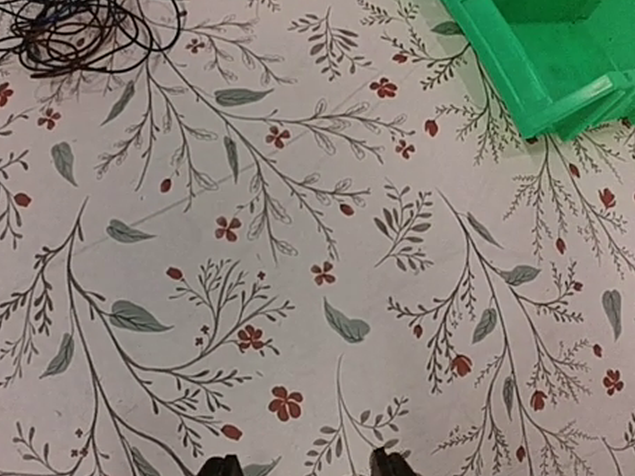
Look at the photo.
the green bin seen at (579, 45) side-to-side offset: 0.24 m to the right
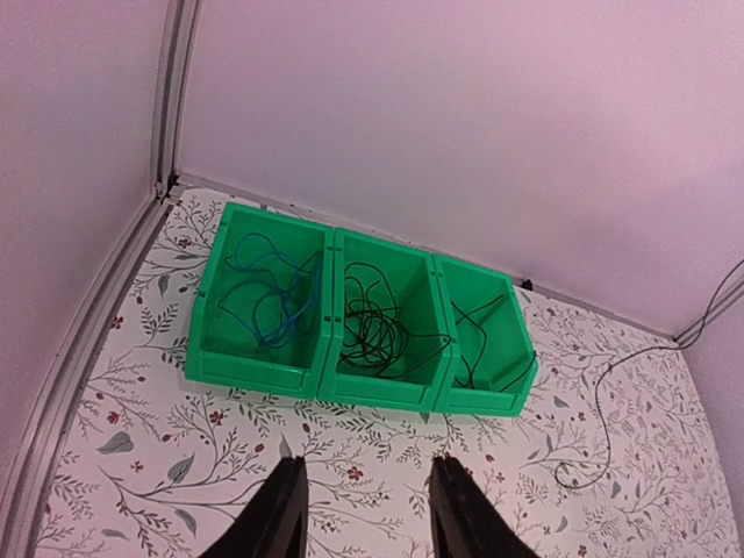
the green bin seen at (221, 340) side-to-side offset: 0.15 m to the left
